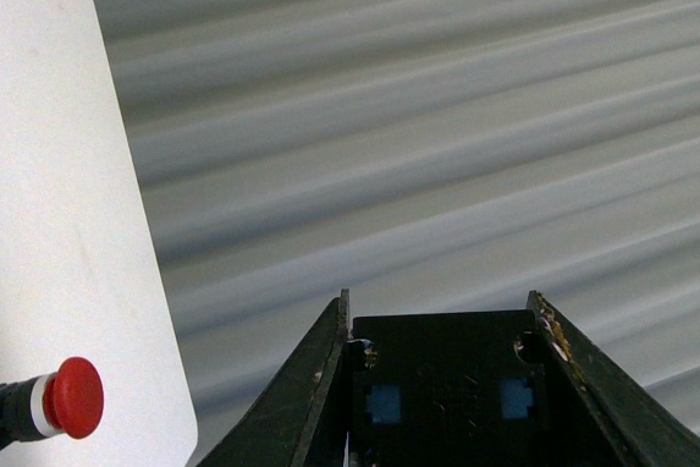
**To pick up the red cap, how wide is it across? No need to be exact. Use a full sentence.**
In reality, the red cap is 3 centimeters wide.

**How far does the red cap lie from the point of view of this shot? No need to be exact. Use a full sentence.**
The camera sees the red cap at a depth of 22 centimeters.

